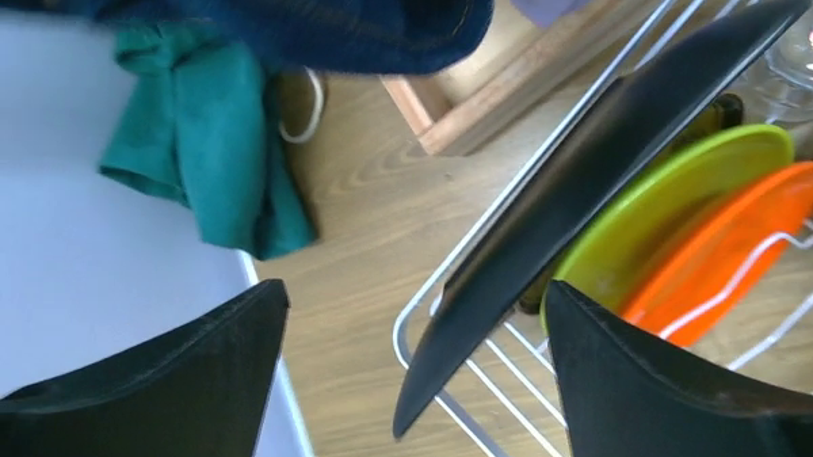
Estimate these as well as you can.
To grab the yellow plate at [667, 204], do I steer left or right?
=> right
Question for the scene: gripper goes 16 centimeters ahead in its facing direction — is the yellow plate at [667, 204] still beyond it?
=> no
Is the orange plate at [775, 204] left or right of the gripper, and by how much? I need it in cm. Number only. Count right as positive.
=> +16.0
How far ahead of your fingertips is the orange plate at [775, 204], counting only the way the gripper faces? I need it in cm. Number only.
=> 7.9
